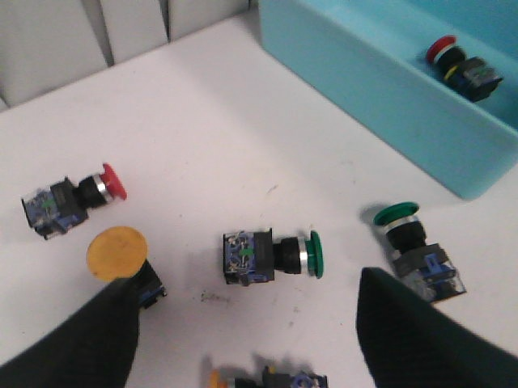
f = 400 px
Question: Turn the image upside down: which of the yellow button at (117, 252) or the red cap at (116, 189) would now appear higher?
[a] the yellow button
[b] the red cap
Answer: [a]

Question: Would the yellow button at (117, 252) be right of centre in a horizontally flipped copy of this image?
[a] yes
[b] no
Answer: [a]

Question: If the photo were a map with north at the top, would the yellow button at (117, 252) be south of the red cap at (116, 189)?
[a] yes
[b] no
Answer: [a]

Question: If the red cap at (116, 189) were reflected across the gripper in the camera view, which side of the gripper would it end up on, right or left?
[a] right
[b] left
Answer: [a]

